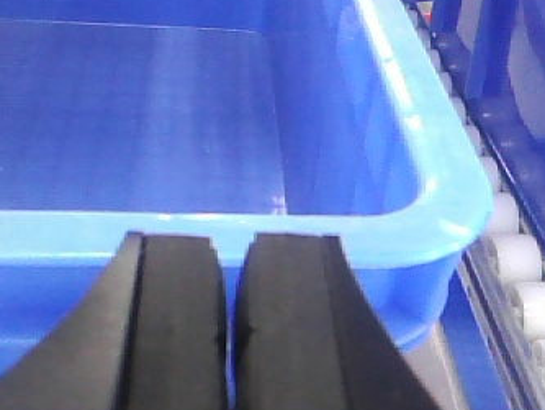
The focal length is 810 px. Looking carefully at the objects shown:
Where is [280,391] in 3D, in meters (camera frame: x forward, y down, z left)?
(0.086, 0.019, -0.001)

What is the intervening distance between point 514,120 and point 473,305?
0.350 ft

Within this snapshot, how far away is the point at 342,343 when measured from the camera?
0.310 ft

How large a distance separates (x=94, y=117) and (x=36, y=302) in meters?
0.33

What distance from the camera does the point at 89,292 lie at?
0.10 metres

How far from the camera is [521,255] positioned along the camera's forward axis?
434 mm

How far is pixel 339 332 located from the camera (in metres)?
0.10

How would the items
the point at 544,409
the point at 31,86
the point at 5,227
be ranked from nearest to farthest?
the point at 5,227, the point at 544,409, the point at 31,86

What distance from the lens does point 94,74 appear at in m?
0.51

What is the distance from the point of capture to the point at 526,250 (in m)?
0.44

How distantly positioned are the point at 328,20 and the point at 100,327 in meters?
0.24

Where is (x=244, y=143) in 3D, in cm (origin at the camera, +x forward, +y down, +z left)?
(47.0, -3.6, 1.6)

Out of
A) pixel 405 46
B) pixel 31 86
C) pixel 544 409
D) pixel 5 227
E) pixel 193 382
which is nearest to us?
pixel 193 382

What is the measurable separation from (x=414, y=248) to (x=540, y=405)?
24.7cm

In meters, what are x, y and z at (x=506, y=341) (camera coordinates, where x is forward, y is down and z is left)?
(0.417, 0.065, -0.113)

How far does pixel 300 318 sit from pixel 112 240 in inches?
2.41

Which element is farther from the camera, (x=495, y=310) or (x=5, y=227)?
(x=495, y=310)

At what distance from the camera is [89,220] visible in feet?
0.49

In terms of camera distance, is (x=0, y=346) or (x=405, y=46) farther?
(x=405, y=46)

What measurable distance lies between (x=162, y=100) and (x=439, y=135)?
0.33 m

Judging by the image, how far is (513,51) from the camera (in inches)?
18.12

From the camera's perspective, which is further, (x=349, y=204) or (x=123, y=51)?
(x=123, y=51)

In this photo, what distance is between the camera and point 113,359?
0.284 ft
